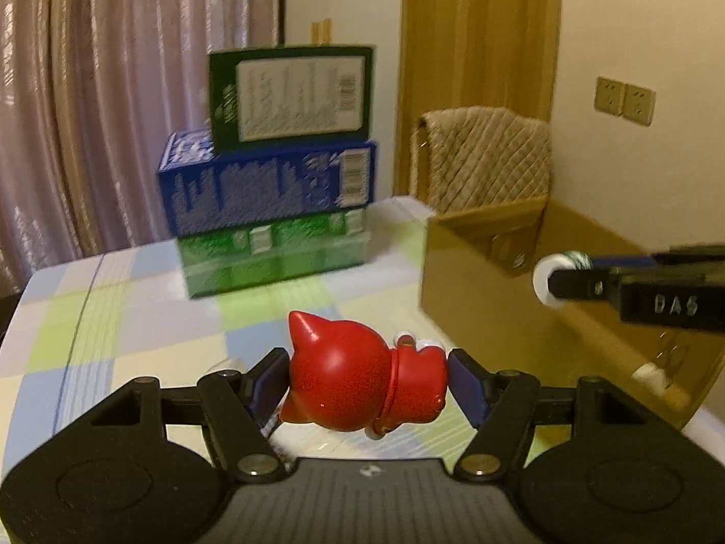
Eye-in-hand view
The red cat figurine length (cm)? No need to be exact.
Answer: 6 cm
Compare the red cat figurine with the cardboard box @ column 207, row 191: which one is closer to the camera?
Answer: The red cat figurine
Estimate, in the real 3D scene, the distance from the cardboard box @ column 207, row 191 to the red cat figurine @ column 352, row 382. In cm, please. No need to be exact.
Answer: 37 cm
